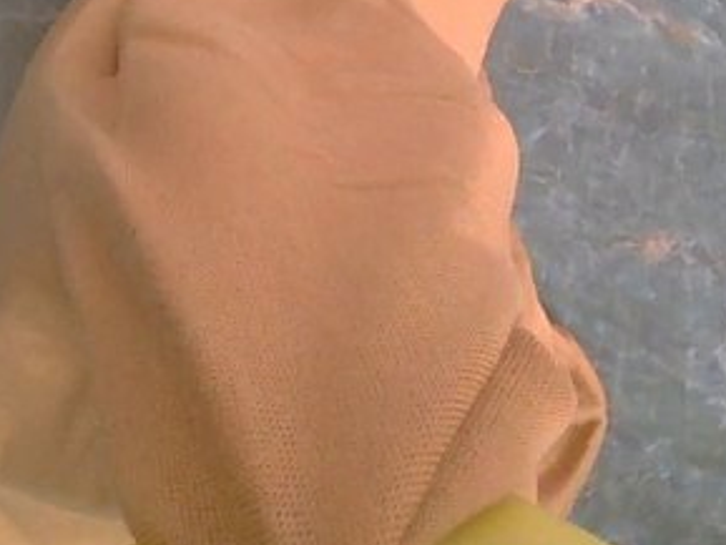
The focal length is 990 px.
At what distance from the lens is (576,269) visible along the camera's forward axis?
414mm

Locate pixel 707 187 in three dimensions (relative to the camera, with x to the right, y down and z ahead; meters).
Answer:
(0.158, -0.040, 0.460)

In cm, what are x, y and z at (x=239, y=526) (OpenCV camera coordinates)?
(-0.9, 1.9, 7.7)

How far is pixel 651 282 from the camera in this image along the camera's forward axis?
439 mm

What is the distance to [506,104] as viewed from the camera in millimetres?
393

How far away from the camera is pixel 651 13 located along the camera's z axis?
44.0 centimetres

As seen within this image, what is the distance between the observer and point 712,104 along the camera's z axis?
0.462 m

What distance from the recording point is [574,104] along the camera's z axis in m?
0.413

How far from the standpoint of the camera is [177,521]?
78mm

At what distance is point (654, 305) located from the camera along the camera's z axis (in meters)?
0.440
